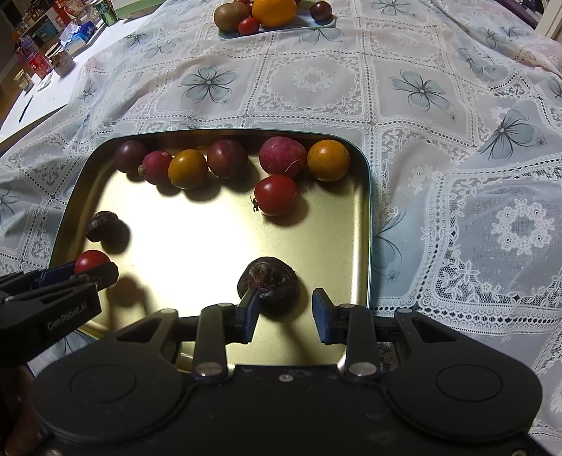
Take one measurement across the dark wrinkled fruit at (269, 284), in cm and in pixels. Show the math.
Actual size ~ 4.5 cm
Endpoints: (245, 269), (294, 299)
Apparent size = sqrt((294 - 245)**2 + (299 - 269)**2) = 57 px
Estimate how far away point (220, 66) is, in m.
0.303
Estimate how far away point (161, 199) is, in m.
0.245
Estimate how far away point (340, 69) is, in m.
0.274
